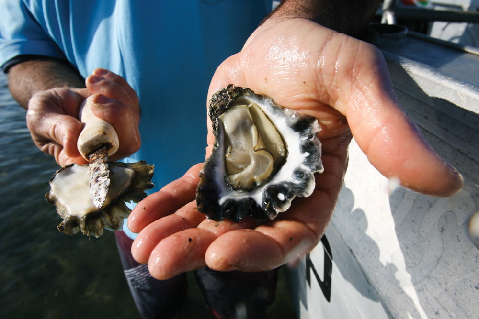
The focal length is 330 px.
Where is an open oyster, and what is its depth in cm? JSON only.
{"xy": [256, 157], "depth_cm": 17.9}
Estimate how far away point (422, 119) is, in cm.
16.1
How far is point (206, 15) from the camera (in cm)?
23.7
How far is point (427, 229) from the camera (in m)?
0.152
